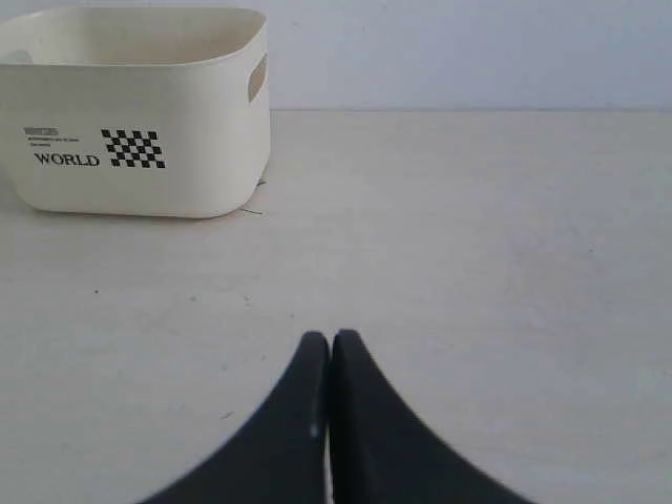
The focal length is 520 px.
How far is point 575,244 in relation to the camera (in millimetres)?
414

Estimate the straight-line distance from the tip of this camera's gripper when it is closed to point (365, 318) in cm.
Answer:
23.7

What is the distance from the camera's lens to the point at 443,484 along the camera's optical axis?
0.06 metres

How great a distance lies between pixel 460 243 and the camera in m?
0.42

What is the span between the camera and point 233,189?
17.41 inches

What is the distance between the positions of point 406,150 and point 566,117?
0.682ft

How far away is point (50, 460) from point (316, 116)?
469mm

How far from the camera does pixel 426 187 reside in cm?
49.4

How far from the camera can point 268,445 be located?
0.240ft

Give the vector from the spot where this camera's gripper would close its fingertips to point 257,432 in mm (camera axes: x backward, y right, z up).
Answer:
(43, -13, 4)

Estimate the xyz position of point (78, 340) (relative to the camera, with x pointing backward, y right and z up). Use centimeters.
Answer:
(-34.8, -17.1, -7.4)

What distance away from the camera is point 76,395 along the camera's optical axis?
0.31m

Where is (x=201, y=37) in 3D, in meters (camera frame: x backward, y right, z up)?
(-0.530, -0.135, 0.196)

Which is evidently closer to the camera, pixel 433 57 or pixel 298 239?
pixel 298 239

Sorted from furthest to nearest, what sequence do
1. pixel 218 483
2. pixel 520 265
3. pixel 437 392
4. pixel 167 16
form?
pixel 167 16 → pixel 520 265 → pixel 437 392 → pixel 218 483

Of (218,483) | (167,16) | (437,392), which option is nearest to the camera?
(218,483)

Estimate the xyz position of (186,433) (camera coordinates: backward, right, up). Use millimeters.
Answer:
(-289, -82, -113)

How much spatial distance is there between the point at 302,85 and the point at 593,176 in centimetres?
34.8

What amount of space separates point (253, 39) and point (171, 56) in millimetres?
170

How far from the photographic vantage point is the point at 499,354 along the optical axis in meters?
0.33

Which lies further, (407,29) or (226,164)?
(407,29)

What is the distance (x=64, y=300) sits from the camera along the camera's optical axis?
1.249 ft

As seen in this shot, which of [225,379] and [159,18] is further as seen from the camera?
[159,18]

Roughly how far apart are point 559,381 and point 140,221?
353mm

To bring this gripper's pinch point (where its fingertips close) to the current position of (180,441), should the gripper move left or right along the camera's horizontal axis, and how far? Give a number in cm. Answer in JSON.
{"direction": "left", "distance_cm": 8.6}

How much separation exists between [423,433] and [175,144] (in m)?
0.36

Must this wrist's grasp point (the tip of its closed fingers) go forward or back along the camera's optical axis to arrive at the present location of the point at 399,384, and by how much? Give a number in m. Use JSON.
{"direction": "forward", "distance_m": 0.189}
